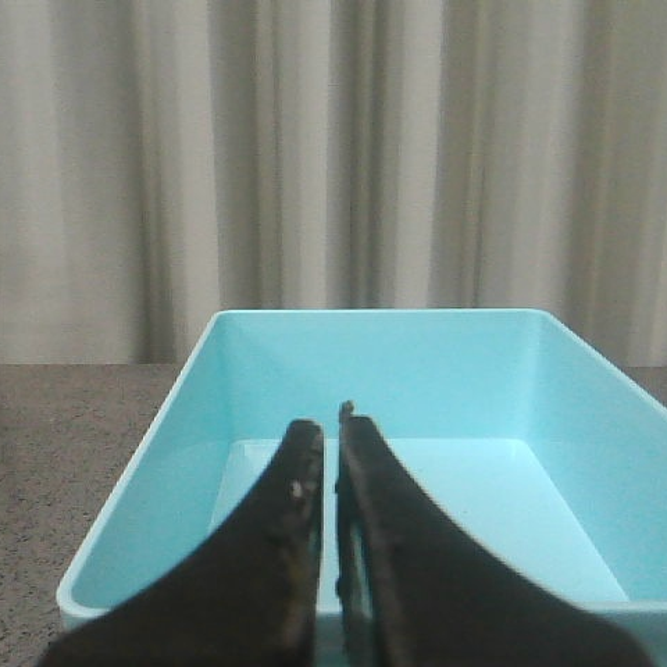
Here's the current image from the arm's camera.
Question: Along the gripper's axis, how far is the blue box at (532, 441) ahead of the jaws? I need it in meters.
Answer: 0.323

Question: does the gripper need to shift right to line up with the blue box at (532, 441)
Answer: yes

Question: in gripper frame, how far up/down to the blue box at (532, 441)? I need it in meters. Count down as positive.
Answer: 0.188

